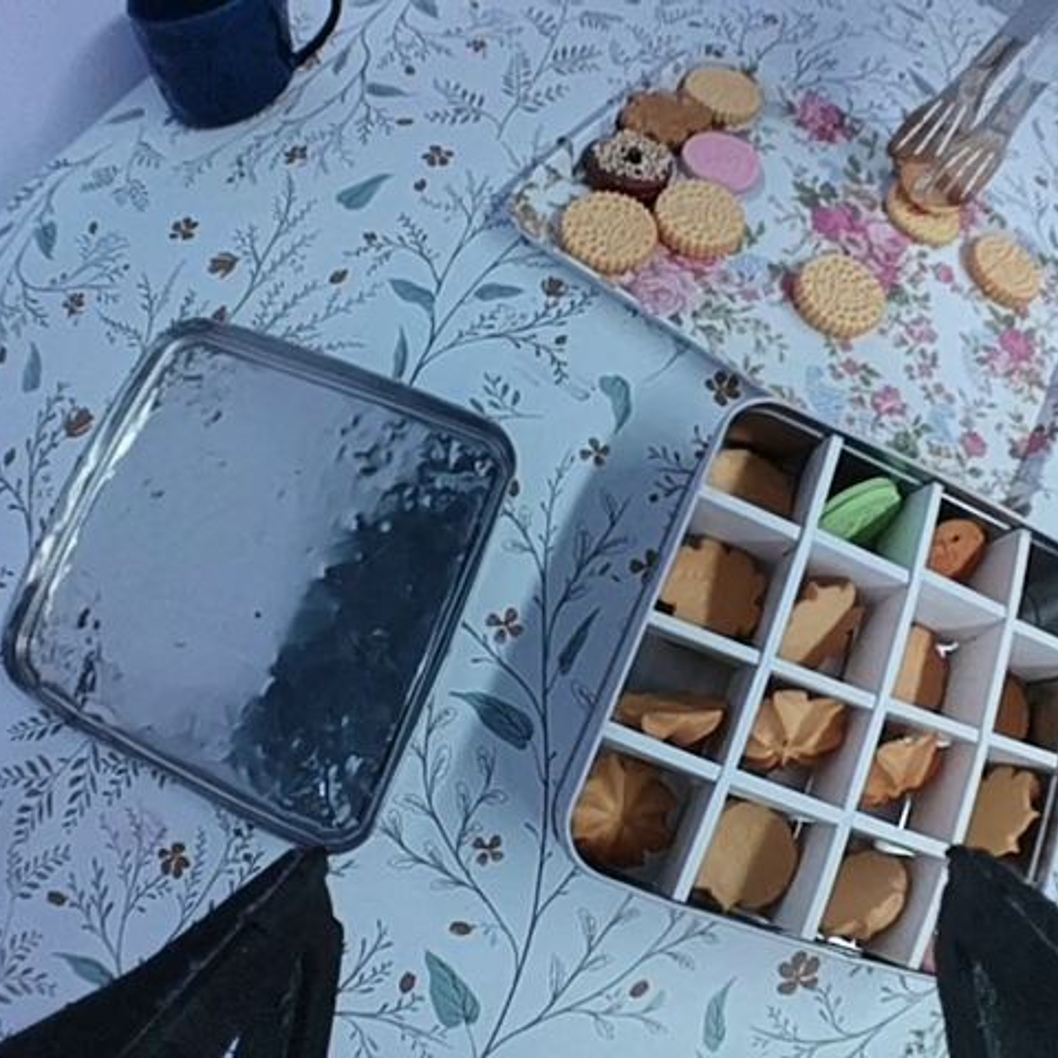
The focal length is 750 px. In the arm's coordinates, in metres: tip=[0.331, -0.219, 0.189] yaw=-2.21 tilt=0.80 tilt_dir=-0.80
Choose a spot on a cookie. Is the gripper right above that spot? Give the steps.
Cookie: pixel (609, 230)
Spot straight below the gripper: (570, 833)
Error right in the image ≈ 0.014 m
Error up in the image ≈ 0.262 m
Image right, in the arm's axes = (cos(yaw), sin(yaw)) = (cos(-2.21), sin(-2.21)) = (-0.597, -0.803)
Image up, in the arm's axes = (-sin(yaw), cos(yaw)) = (0.803, -0.597)
Move = error right × image right + error up × image up = 0.014 × (-0.597, -0.803) + 0.262 × (0.803, -0.597) = (0.202, -0.168) m
New position = tip + move = (0.331, -0.219) + (0.202, -0.168) = (0.533, -0.387) m
Distance to move = √(0.202² + (-0.168)²) = 0.263 m
Lined up (within 0.02 m)? 0.263 ≥ 0.02, so no
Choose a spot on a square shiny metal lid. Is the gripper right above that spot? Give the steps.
Square shiny metal lid: pixel (256, 560)
Spot straight below the gripper: (570, 833)
Error right in the image ≈ -0.127 m
Error up in the image ≈ 0.095 m
Image right, in the arm's axes = (cos(yaw), sin(yaw)) = (cos(-2.21), sin(-2.21)) = (-0.597, -0.803)
Image up, in the arm's axes = (-sin(yaw), cos(yaw)) = (0.803, -0.597)
Move = error right × image right + error up × image up = -0.127 × (-0.597, -0.803) + 0.095 × (0.803, -0.597) = (0.152, 0.045) m
New position = tip + move = (0.331, -0.219) + (0.152, 0.045) = (0.483, -0.174) m
Distance to move = √(0.152² + 0.045²) = 0.159 m
Lined up (within 0.02 m)? 0.159 ≥ 0.02, so no
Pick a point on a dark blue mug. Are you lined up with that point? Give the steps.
Dark blue mug: pixel (223, 56)
Spot straight below the gripper: (570, 833)
Error right in the image ≈ -0.200 m
Error up in the image ≈ 0.352 m
Image right, in the arm's axes = (cos(yaw), sin(yaw)) = (cos(-2.21), sin(-2.21)) = (-0.597, -0.803)
Image up, in the arm's axes = (-sin(yaw), cos(yaw)) = (0.803, -0.597)
Move = error right × image right + error up × image up = -0.200 × (-0.597, -0.803) + 0.352 × (0.803, -0.597) = (0.402, -0.050) m
New position = tip + move = (0.331, -0.219) + (0.402, -0.050) = (0.733, -0.269) m
Distance to move = √(0.402² + (-0.050)²) = 0.405 m
Lined up (within 0.02 m)? 0.405 ≥ 0.02, so no
